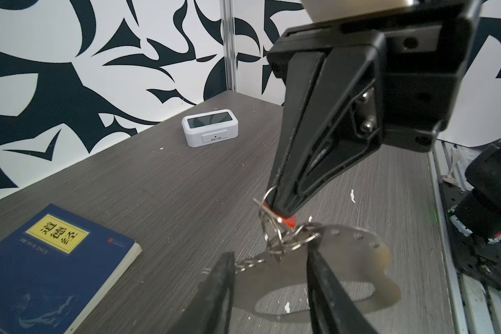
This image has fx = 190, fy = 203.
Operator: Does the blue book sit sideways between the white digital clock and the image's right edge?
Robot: no
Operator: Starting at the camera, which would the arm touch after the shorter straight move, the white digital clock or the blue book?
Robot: the blue book
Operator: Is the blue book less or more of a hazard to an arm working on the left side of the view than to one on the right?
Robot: more
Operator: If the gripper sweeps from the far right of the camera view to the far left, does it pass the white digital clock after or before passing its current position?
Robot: after
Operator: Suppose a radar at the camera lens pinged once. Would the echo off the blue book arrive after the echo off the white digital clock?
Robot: no
